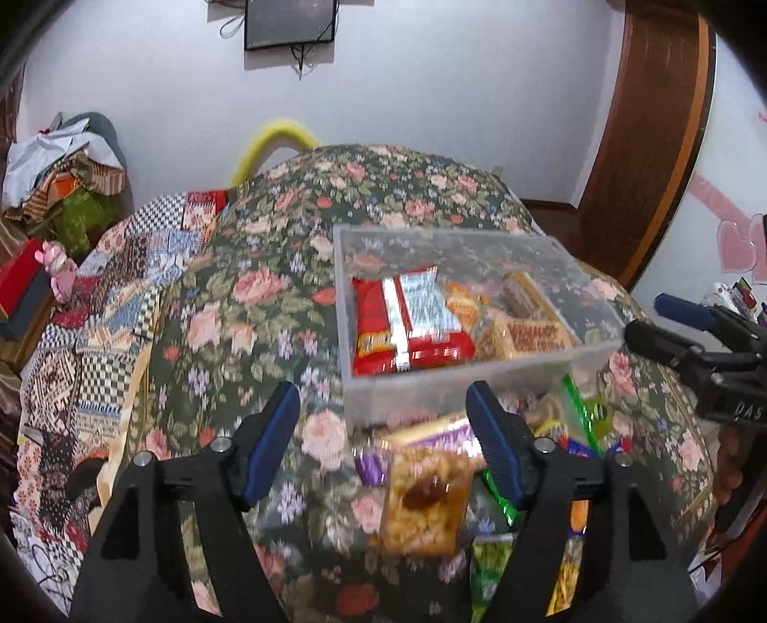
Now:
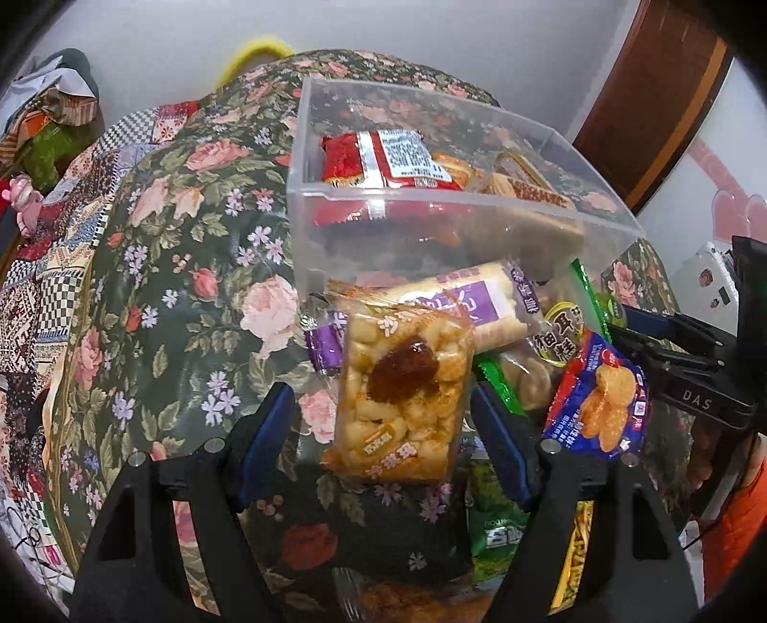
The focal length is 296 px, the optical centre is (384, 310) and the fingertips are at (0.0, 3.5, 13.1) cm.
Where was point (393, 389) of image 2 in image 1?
[419, 504]
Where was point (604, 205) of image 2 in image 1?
[595, 317]
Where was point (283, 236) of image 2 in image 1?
[329, 377]
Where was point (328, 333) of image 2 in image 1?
[372, 460]
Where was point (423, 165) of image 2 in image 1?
[437, 320]
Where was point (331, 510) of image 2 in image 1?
[375, 575]
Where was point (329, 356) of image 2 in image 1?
[373, 475]
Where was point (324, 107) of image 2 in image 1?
[352, 246]
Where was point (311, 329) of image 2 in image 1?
[358, 456]
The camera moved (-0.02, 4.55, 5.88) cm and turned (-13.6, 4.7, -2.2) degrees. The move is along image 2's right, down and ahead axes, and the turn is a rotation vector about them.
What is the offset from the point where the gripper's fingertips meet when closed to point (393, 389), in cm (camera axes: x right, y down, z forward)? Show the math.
Match in image 1: (419, 504)
Lens distortion: too large to triangulate
Depth ≈ 10.2 cm
Right of the camera = (x - centre x) * depth / focal length = (393 - 384) * 10.2 / 296 = 0.3 cm
Down from the camera = (y - centre y) * depth / focal length = (389 - 310) * 10.2 / 296 = 2.7 cm
From the fingertips = (right, down, depth) - fingertips = (0.3, 2.7, 10.2) - (0.0, 3.5, 13.1) = (0.3, -0.8, -2.9) cm
Between the fingers? maybe
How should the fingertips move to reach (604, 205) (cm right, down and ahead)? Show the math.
Match in image 1: (595, 317)
Lens distortion: too large to triangulate
Depth ≈ 19.6 cm
Right of the camera ≈ 19.5 cm
Down from the camera ≈ -9.3 cm
From the fingertips = (right, down, depth) - fingertips = (19.5, -9.3, 19.6) - (0.0, 3.5, 13.1) = (19.5, -12.8, 6.5) cm
Between the fingers? no
